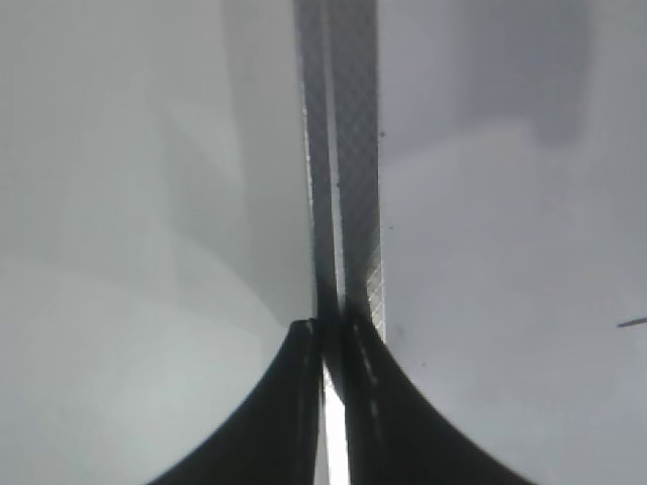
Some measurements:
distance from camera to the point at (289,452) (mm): 68
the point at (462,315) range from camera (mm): 140
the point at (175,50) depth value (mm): 126
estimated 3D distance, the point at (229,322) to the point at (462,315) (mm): 67
